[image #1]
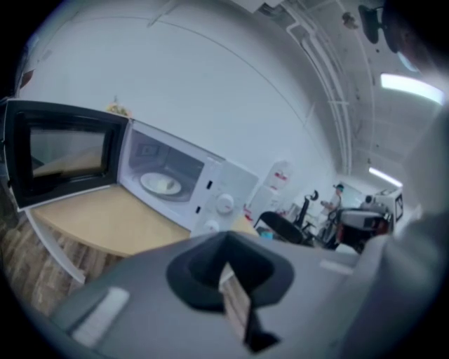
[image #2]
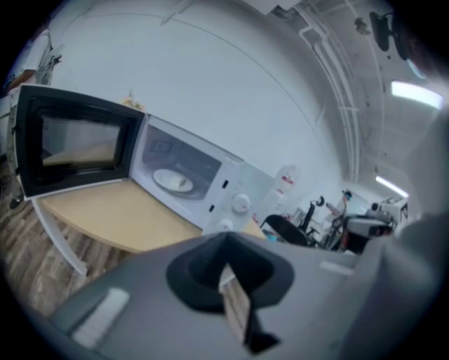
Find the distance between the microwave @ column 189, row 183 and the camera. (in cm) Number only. 40.6
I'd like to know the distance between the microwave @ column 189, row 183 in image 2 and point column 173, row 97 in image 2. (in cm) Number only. 90.9
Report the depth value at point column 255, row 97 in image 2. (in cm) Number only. 98.9
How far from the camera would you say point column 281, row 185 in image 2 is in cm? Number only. 160.8
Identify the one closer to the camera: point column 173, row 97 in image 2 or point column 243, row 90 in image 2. point column 173, row 97 in image 2
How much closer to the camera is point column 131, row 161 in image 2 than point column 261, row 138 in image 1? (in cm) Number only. 99.2
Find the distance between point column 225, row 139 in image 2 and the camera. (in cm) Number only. 107.4
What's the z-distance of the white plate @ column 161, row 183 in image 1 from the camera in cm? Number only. 34.0
